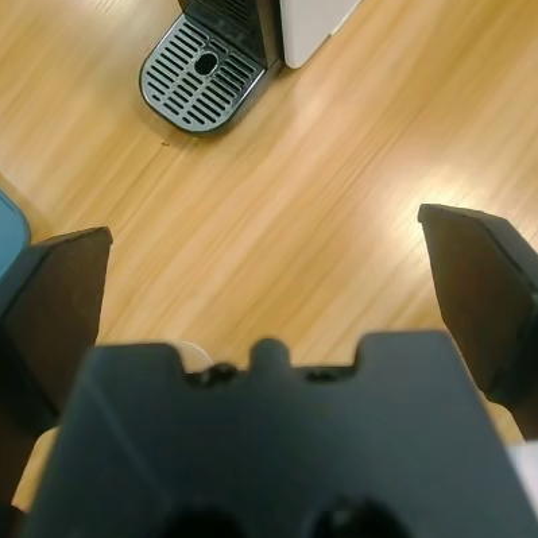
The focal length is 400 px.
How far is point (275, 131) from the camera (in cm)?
32.3
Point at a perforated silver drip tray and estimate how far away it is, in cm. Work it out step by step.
Location: (196, 78)
Edges: (167, 119), (223, 42)
Size in the image = √((223 − 167)² + (119 − 42)²) = 95 px
Actual size ≈ 7.4 cm
Depth = focal length × actual size / size in the image = 400 × 7.4 / 95 = 31.2 cm
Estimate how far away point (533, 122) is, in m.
0.303
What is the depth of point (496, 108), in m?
0.307
